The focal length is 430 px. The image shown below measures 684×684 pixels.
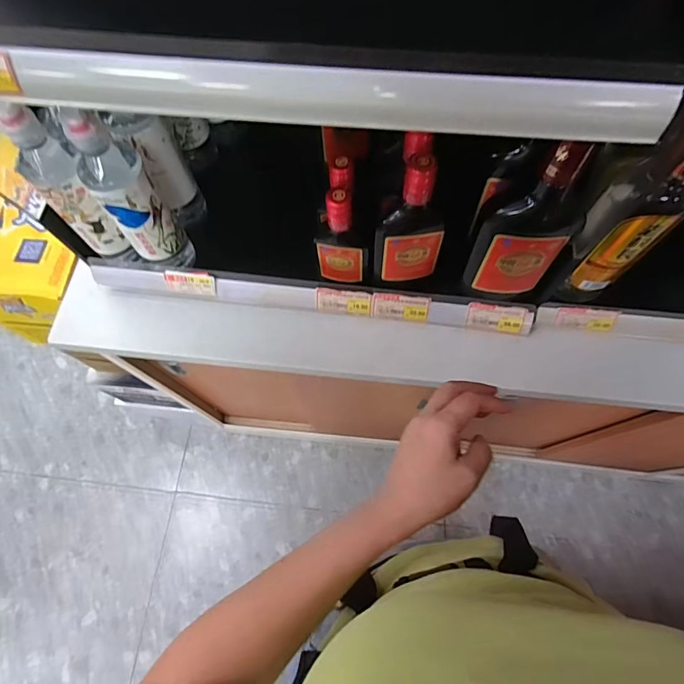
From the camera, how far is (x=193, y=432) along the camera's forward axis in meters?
1.32

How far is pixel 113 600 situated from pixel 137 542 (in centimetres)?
15.0

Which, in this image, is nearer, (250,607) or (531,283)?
(250,607)

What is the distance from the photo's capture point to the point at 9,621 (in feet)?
3.83

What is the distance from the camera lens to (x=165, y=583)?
1.18m

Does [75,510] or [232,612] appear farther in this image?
[75,510]

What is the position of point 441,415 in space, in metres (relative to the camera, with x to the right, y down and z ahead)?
(0.081, 0.060, 0.347)

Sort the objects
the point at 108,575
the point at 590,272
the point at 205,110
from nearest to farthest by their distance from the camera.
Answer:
the point at 205,110 → the point at 590,272 → the point at 108,575

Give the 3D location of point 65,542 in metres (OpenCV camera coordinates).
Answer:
(-0.801, 0.582, 1.237)

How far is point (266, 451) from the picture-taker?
51.48 inches

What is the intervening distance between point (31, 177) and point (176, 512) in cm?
107.4

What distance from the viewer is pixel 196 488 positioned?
1281mm

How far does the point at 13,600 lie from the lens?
1.19 m

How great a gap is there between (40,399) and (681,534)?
2.00m

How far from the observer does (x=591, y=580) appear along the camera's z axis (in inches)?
46.19

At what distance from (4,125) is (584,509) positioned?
1444 millimetres

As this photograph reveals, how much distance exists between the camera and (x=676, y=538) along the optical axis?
3.939 ft

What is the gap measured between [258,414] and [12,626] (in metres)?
0.87

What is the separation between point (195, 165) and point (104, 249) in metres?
0.21

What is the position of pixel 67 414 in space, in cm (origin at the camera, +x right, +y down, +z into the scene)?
(-88.8, 23.3, 138.0)

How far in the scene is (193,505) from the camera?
1263 millimetres

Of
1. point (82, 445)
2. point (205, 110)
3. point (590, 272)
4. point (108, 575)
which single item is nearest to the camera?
point (205, 110)

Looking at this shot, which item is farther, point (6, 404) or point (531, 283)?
point (6, 404)
